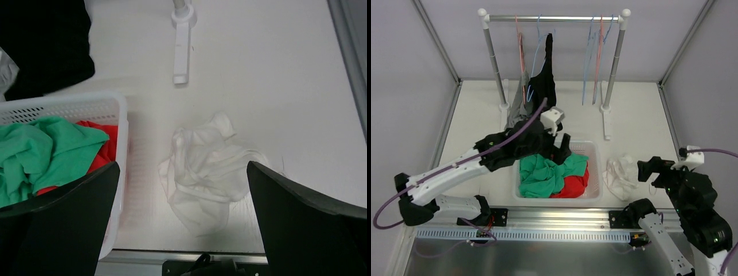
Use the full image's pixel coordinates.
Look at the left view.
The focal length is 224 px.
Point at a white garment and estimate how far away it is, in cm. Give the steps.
Position in the image: (212, 166)
Edge pixels: (170, 206), (237, 144)
Apparent size = √((237 - 170)² + (206 - 144)²) = 91 px
True size ≈ 16.7 cm
Distance from the camera = focal length × true size / apparent size = 224 × 16.7 / 91 = 41.1 cm
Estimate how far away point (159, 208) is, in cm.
40.5
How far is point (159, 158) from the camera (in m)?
0.44
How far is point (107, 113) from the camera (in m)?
0.42
